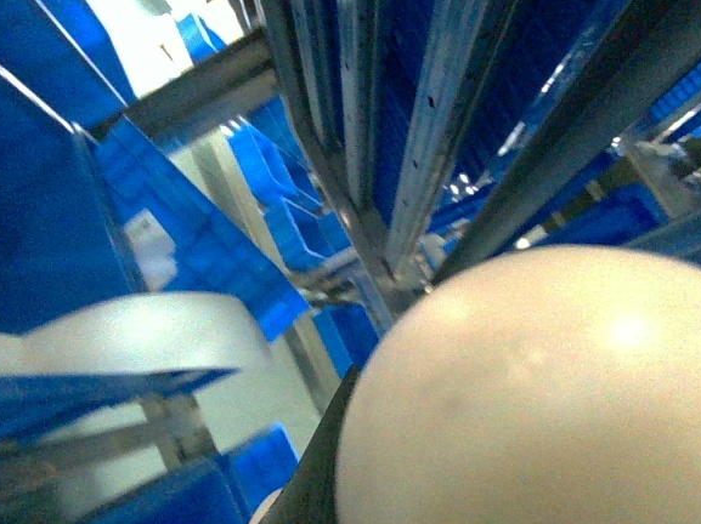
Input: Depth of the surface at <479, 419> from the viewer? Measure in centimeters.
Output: 6.8 centimeters
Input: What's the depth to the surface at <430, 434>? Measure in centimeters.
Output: 7.0 centimeters
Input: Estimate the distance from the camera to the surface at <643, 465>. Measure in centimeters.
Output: 6.3 centimeters
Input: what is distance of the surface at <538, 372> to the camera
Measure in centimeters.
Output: 6.9 centimeters
